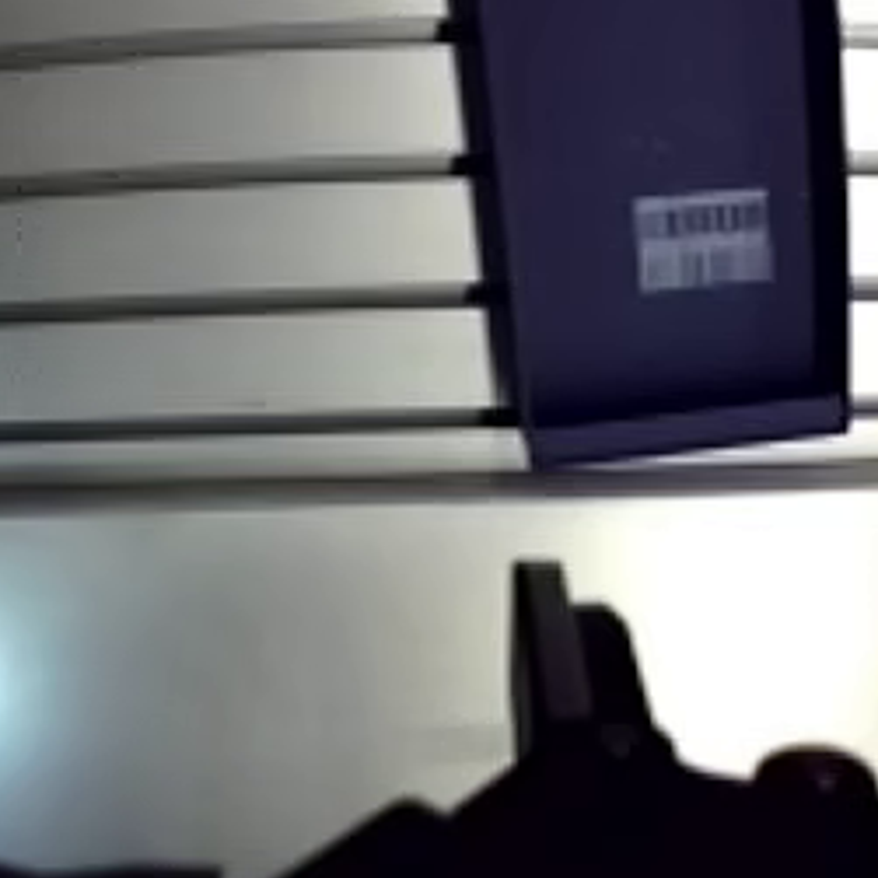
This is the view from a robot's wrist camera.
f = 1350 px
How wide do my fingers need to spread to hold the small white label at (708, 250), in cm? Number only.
3.4
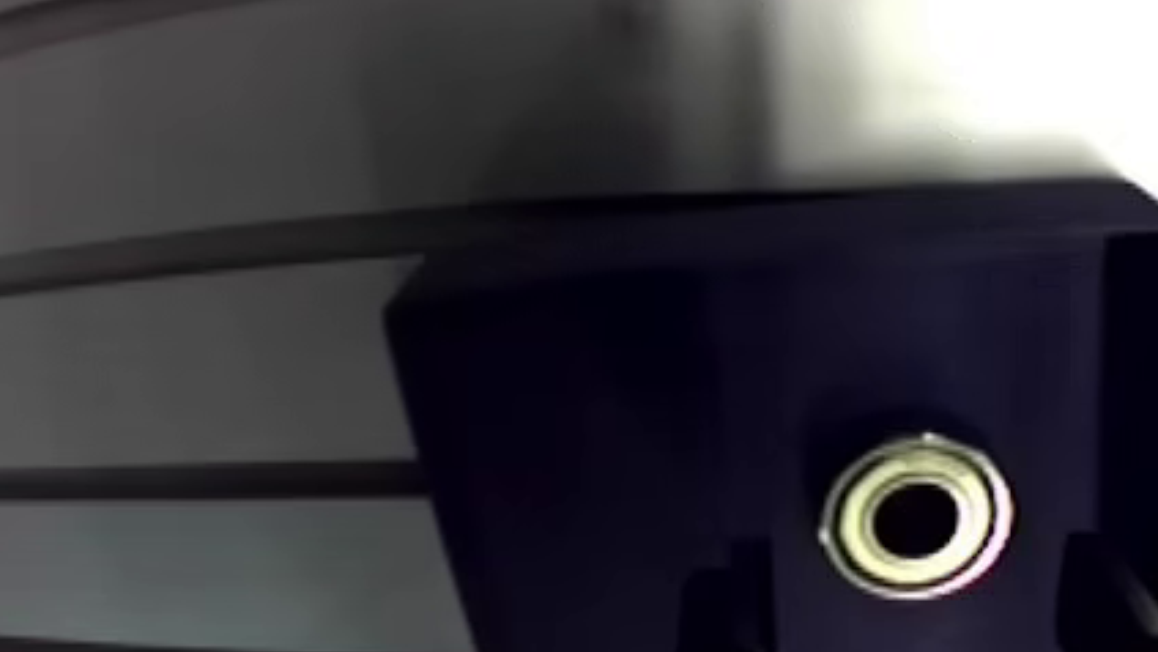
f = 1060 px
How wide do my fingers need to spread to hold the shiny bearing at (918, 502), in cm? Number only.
3.4
